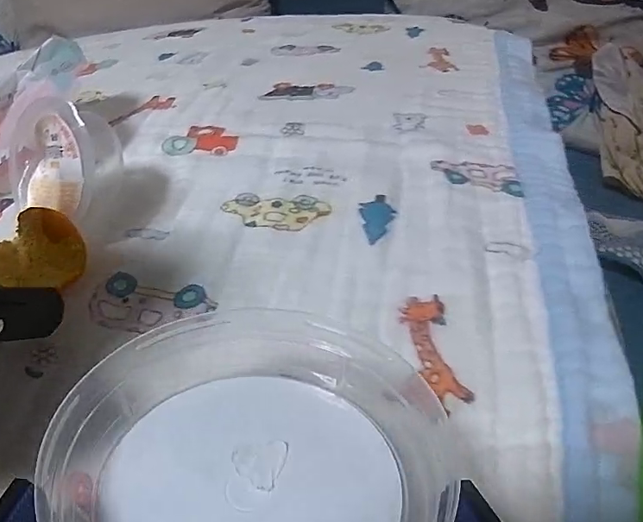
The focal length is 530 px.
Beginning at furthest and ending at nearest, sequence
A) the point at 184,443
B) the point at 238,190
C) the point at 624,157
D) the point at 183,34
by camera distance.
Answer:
the point at 624,157, the point at 183,34, the point at 238,190, the point at 184,443

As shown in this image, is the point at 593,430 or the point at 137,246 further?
the point at 137,246

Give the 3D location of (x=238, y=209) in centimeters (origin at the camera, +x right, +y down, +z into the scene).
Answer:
(-3.7, -2.4, 24.2)

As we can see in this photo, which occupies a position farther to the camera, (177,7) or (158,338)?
(177,7)

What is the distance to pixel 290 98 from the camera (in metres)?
0.332

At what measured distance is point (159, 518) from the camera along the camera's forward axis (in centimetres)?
11.2

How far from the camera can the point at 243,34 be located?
0.452 meters

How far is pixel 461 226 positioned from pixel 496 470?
0.114 meters

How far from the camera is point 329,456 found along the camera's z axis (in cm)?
12.7

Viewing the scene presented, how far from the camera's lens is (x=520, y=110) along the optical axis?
1.046 ft

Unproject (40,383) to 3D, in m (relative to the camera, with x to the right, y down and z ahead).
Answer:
(-0.101, 0.042, 0.169)

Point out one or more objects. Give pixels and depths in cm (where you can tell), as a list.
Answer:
- bread (31,254): 19.2 cm
- clear lid (246,490)
- tub (64,154): 21.1 cm

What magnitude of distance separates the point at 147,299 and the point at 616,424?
0.177 meters

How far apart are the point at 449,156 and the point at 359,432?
0.181m

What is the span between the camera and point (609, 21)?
91.1cm

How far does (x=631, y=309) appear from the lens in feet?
1.938

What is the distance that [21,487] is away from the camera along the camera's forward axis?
93 mm
